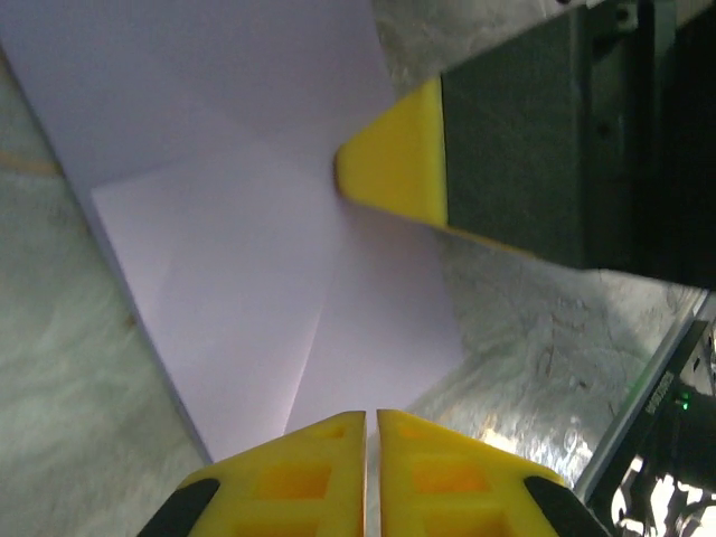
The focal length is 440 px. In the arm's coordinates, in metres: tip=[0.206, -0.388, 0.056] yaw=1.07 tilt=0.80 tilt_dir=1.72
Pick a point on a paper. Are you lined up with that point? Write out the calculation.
Paper: pixel (197, 118)
Spot straight below the gripper: (280, 393)
Error right in the picture: about -0.025 m
Error up in the picture: about 0.073 m
Picture right, in the arm's axes = (cos(yaw), sin(yaw)) = (cos(1.07), sin(1.07)) = (0.480, 0.877)
Picture up, in the arm's axes = (-sin(yaw), cos(yaw)) = (-0.877, 0.480)
Move = error right * picture right + error up * picture up = -0.025 * (0.480, 0.877) + 0.073 * (-0.877, 0.480) = (-0.076, 0.013) m
Goal = tip + move = (0.206, -0.388) + (-0.076, 0.013) = (0.130, -0.375) m
Distance to move = sqrt((-0.076)^2 + 0.013^2) = 0.077 m
Lined up (within 0.02 m)? 0.077 >= 0.02, so no
